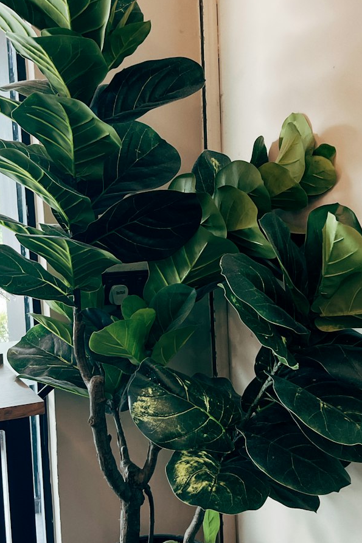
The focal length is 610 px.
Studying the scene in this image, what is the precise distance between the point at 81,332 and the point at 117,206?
0.79 feet

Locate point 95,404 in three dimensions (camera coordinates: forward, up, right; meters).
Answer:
(1.09, -0.24, -0.15)

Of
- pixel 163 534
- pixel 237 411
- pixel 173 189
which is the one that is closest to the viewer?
pixel 237 411

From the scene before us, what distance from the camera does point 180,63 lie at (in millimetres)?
1061

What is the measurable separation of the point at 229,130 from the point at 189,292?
24.1 inches

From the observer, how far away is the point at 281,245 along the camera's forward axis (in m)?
0.94

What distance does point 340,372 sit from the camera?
90 cm

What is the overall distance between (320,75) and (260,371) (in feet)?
1.84

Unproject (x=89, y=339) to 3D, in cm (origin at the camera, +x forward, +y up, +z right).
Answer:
(112, -13, -17)

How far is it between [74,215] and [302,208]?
44 cm

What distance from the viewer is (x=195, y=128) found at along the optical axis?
5.13ft

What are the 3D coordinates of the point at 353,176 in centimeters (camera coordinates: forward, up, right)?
(108, 17, 30)

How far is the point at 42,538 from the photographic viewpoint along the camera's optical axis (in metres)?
1.76

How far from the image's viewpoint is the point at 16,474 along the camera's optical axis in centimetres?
129

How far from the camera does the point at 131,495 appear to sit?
116 centimetres

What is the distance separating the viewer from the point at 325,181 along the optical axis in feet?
3.68

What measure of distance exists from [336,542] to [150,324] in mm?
571

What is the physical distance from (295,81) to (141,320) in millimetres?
583

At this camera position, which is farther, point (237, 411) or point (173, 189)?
point (173, 189)

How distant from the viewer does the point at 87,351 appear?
117cm

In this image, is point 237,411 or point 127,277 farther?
point 127,277

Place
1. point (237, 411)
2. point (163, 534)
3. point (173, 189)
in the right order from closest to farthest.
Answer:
point (237, 411) → point (173, 189) → point (163, 534)
